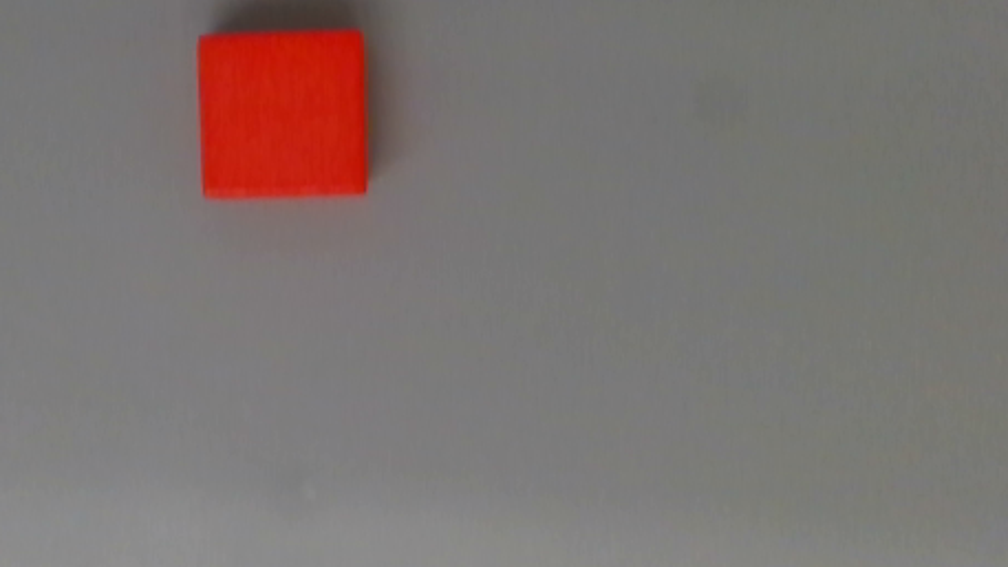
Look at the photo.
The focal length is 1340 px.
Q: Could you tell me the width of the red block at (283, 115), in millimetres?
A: 46 mm
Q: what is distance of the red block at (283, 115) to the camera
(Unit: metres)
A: 0.363 m
